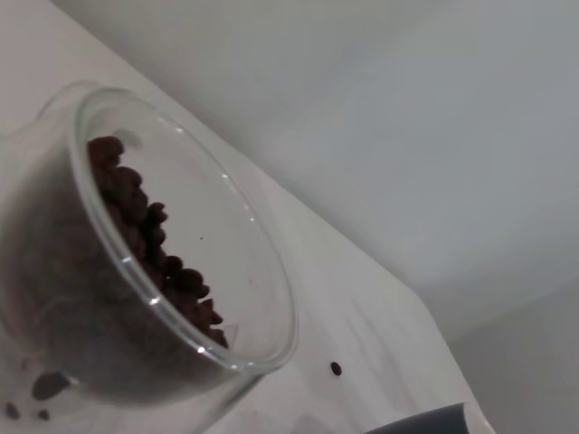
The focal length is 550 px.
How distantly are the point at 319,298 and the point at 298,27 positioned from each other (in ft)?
0.716

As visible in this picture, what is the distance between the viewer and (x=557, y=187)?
2.494 feet

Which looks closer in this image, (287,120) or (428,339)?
(287,120)

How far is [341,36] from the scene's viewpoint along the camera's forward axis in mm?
441

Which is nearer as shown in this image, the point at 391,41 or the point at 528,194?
the point at 391,41

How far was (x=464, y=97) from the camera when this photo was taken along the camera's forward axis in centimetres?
54.8

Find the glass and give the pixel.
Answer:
(173, 298)

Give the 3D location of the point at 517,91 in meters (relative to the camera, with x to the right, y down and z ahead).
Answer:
(0.238, -0.130, 0.567)

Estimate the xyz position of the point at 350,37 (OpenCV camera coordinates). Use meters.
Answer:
(0.054, -0.146, 0.444)

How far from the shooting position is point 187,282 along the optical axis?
0.587 feet

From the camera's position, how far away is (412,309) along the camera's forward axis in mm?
773

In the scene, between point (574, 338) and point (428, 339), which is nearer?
point (428, 339)

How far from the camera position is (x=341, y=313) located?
0.493 m

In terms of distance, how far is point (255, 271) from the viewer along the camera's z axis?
1.250ft

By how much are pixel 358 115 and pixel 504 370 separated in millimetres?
783

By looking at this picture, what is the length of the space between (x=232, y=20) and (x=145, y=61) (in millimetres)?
70

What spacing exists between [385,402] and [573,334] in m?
0.762

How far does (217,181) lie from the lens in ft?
1.338
